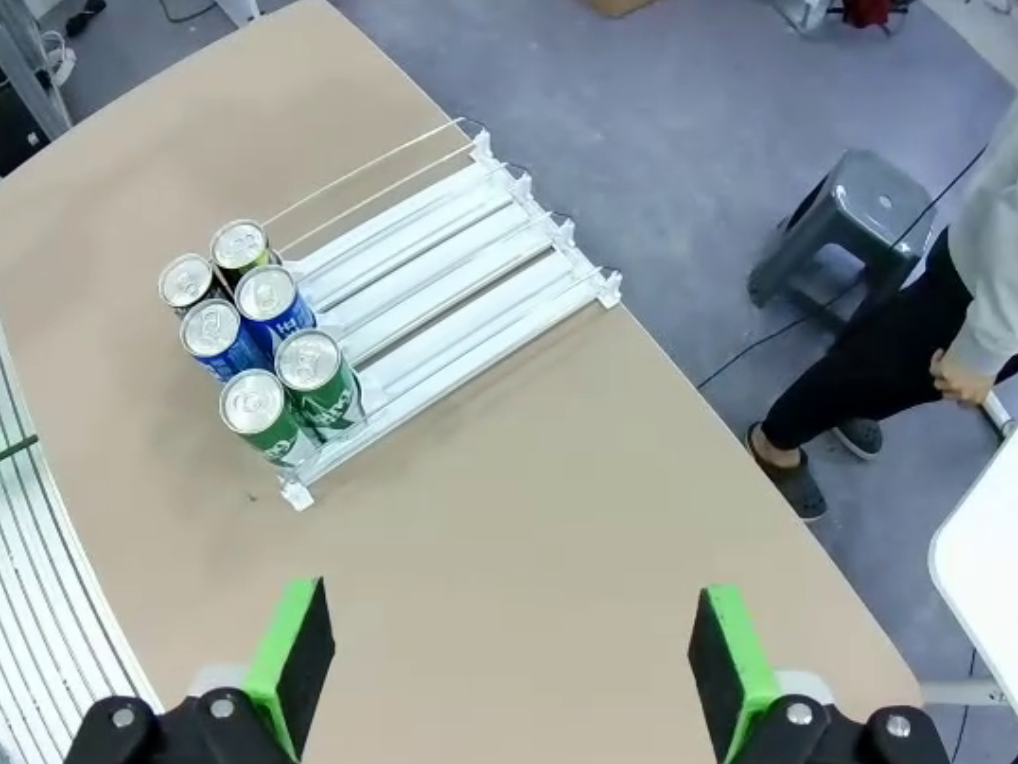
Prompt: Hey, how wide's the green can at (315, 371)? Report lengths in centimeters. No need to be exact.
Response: Maybe 5 cm.

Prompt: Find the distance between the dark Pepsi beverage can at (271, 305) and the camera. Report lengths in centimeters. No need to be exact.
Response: I'd say 52 cm.

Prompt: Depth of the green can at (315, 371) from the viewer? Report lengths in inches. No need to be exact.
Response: 20 in.

